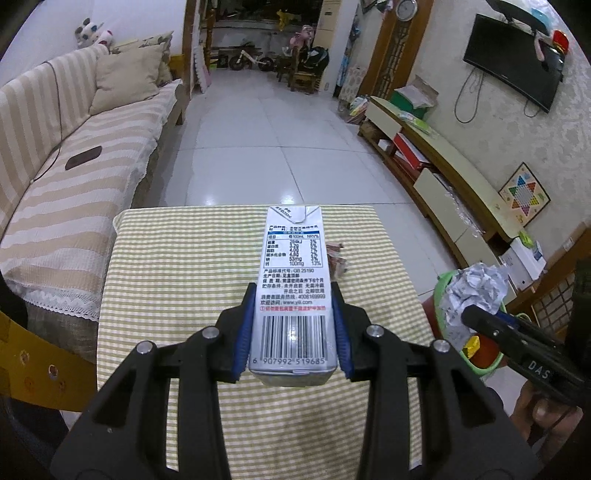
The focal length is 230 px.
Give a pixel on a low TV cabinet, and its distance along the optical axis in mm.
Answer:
(443, 166), 1082 mm

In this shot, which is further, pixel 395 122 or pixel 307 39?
pixel 307 39

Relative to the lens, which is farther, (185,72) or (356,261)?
(185,72)

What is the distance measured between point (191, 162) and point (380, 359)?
139.5 centimetres

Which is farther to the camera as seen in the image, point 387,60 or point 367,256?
point 387,60

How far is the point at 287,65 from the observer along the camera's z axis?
8.882 feet

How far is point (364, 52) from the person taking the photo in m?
2.031

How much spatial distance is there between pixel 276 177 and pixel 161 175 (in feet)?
2.191

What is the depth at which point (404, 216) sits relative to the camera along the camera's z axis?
1260 mm

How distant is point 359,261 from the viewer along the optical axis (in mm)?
398

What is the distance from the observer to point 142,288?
28.0 cm

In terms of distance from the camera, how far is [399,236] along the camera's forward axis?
1.140 meters

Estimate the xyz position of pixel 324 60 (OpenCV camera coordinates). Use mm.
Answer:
(368, -2135, 2228)

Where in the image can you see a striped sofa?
(74, 177)

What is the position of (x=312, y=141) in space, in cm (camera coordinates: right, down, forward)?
(13.5, -68.6, 163.5)

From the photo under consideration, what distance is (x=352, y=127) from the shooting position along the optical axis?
2019 millimetres

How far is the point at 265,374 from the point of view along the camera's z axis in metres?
0.083

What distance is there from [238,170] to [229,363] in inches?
49.76

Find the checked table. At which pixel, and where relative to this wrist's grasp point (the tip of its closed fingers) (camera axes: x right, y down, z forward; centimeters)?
(177, 295), offset (-16.9, 5.8, 15.9)

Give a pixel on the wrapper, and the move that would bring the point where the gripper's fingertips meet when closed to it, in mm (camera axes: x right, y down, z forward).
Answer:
[338, 259], offset (65, 6, 201)

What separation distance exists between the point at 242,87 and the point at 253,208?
2.736 meters
